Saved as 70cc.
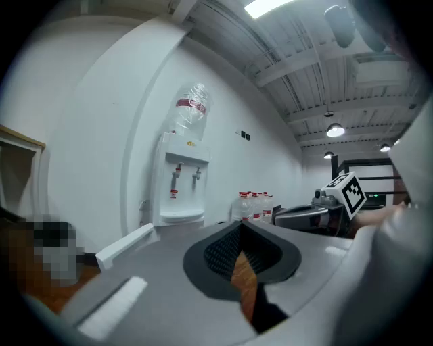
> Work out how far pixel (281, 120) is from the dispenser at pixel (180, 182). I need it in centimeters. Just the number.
342
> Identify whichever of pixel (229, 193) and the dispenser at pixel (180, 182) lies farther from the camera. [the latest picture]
pixel (229, 193)
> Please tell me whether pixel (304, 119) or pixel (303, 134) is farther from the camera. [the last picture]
pixel (303, 134)
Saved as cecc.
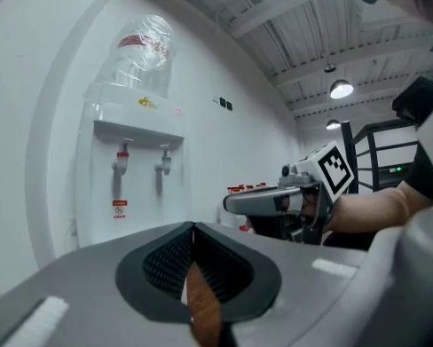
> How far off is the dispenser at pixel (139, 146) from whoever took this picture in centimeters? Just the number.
30
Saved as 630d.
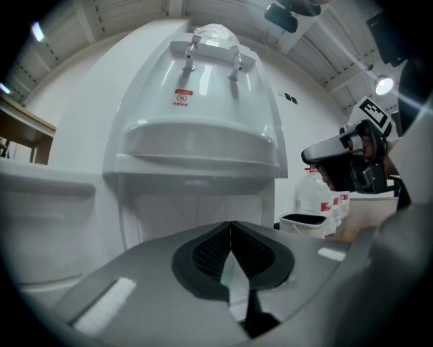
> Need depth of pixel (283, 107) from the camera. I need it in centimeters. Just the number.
82
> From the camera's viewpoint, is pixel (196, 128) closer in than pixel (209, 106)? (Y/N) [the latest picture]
Y.
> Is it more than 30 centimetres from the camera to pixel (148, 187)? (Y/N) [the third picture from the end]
Y.
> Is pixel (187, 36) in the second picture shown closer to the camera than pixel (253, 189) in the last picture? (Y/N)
N.
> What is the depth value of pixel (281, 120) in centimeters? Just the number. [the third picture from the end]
264
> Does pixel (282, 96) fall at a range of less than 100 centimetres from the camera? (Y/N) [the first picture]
N.
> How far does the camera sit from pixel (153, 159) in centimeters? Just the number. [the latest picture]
11
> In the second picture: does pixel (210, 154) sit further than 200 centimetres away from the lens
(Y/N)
N.
